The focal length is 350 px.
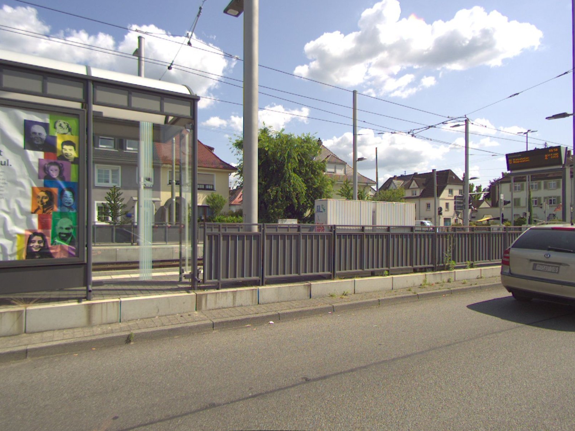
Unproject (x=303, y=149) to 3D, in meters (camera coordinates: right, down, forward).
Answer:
(1.45, -5.82, 32.47)

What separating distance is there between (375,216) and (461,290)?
7.44 feet

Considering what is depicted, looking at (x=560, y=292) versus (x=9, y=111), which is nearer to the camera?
(x=9, y=111)

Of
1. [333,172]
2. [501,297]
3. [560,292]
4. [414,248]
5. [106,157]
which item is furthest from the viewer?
[333,172]

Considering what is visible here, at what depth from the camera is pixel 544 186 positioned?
234ft

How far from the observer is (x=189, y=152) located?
200 inches

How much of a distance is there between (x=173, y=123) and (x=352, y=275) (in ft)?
13.5

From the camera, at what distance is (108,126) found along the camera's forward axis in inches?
240

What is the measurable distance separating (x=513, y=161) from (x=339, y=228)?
376 inches

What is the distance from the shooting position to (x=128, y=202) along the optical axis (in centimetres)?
2877

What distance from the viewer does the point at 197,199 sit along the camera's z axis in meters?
31.9

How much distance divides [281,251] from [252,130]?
193cm

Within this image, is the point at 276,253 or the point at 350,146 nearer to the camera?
the point at 276,253

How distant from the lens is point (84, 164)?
14.1 feet

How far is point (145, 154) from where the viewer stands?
188 inches

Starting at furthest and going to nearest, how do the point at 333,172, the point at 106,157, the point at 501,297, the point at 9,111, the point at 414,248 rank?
the point at 333,172 → the point at 106,157 → the point at 414,248 → the point at 501,297 → the point at 9,111

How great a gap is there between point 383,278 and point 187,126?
178 inches

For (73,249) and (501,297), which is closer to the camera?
(73,249)

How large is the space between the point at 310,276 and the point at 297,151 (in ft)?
96.3

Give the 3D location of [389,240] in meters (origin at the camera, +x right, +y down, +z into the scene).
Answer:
(2.05, 0.48, 7.25)

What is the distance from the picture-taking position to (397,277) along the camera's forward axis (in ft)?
23.5

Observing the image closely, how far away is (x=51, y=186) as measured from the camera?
13.6 feet

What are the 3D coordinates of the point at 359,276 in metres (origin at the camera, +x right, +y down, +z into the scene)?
(1.32, 1.08, 6.58)
